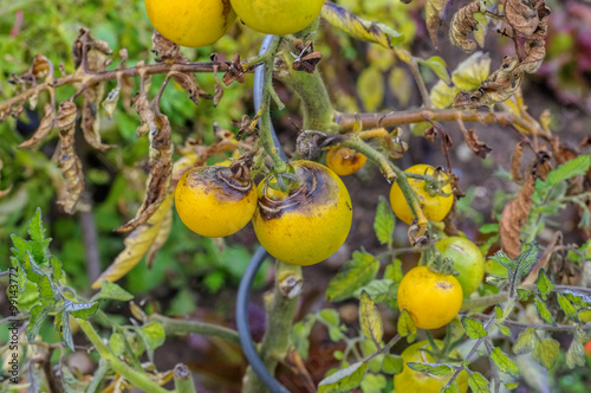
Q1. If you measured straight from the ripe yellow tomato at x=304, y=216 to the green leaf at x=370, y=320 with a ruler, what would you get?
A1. My estimate is 9.4 cm.

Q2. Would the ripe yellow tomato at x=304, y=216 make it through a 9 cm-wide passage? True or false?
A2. true

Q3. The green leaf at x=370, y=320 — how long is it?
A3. Best guess, 2.9 cm.

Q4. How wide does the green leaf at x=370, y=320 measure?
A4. Just about 1.0 cm.

